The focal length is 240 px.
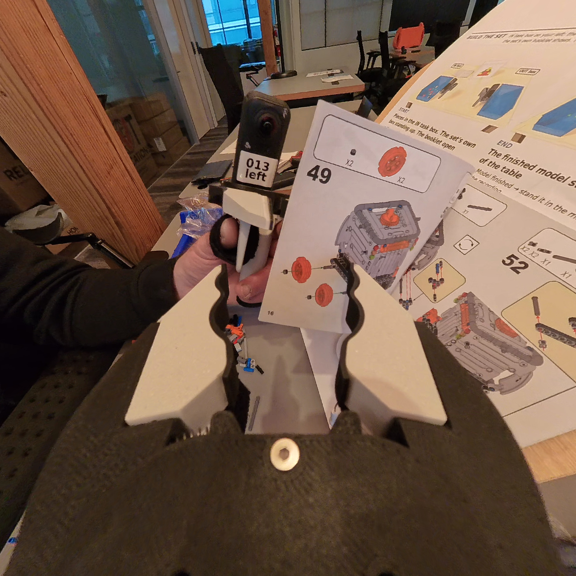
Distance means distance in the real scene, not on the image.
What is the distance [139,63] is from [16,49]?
156.10 inches

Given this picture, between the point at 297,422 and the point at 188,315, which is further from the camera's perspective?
the point at 297,422

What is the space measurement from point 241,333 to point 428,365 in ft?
1.203

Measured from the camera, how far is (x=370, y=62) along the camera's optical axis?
4418mm

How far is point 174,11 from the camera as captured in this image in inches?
139.82

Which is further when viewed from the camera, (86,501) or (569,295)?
(569,295)

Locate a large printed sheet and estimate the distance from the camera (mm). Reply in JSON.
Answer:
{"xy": [498, 124], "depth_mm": 181}

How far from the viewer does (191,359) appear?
74 millimetres

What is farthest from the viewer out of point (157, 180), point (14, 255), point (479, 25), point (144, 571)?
point (157, 180)

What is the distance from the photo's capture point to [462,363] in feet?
0.498

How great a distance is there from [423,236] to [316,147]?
96 millimetres

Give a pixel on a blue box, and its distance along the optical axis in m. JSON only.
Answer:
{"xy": [193, 218], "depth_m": 0.478}

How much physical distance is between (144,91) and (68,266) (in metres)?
4.205

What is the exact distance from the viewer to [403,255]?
17.3 cm

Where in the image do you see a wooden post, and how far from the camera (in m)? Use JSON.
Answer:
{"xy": [62, 156], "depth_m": 0.591}

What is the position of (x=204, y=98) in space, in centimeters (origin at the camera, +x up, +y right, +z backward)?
(345.1, -151.9, -440.9)

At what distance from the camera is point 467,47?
0.230 metres

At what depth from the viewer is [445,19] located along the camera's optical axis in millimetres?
4036

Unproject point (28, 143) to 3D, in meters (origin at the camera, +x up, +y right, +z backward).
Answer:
(0.344, -0.619, -0.576)

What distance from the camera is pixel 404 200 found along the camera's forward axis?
0.491ft
